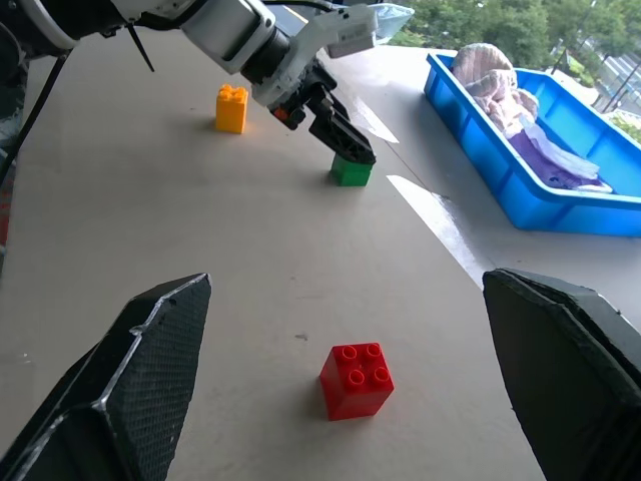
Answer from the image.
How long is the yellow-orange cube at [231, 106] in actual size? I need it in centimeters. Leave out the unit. 4.6
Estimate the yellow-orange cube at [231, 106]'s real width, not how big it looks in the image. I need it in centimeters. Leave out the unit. 3.0
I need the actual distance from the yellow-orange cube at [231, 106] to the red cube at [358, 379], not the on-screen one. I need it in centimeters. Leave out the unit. 30.2
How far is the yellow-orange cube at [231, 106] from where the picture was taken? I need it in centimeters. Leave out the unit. 40.3
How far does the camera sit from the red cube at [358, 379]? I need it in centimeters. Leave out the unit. 21.6
